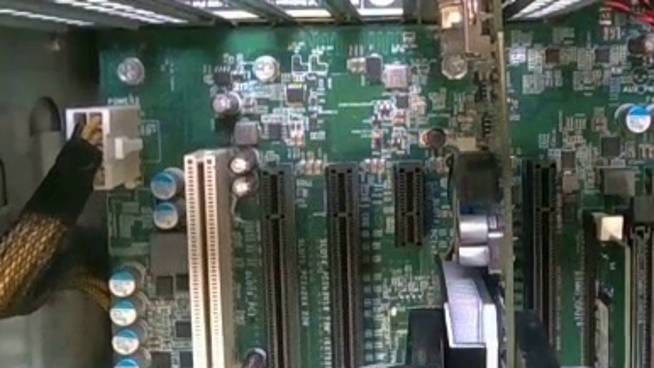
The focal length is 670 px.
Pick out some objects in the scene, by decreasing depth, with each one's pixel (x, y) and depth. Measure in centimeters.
black PCIe slot: [409, 200], 20.7 cm
black PCIe slot: [539, 178], 20.5 cm
blue silver capacitor: [632, 119], 20.3 cm
blue silver capacitor: [168, 216], 20.3 cm
blue silver capacitor: [165, 185], 20.3 cm
white power connector: [121, 124], 19.2 cm

